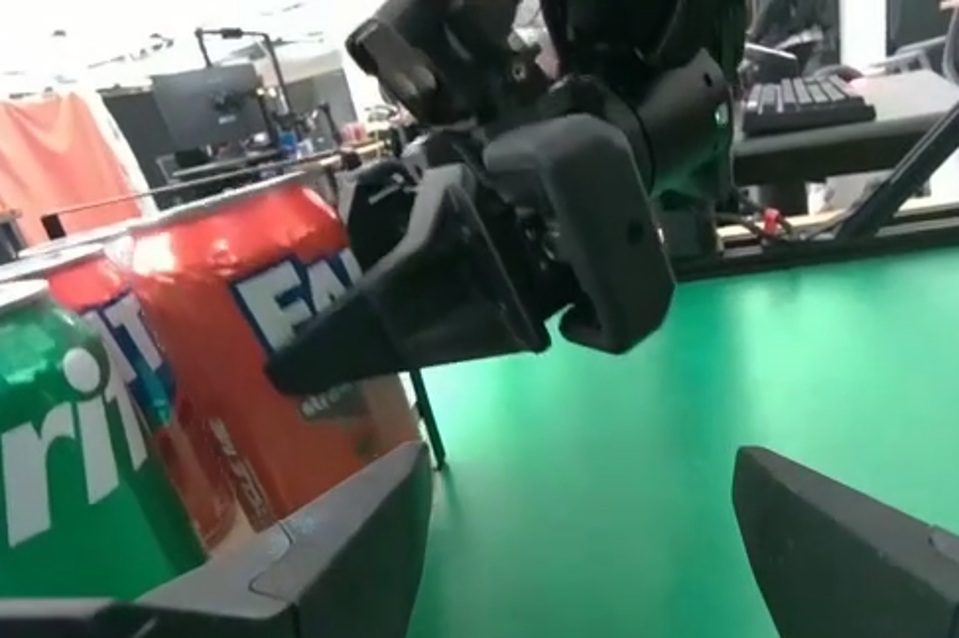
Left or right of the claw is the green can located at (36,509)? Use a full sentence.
The green can located at (36,509) lies to the gripper's left.
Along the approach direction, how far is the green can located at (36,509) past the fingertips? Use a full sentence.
Depth-wise, along the approach, the green can located at (36,509) lies in front of the fingers by 2.8 centimeters.
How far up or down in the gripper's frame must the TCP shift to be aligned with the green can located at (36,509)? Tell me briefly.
It's 2.7 centimeters down in the gripper's frame.
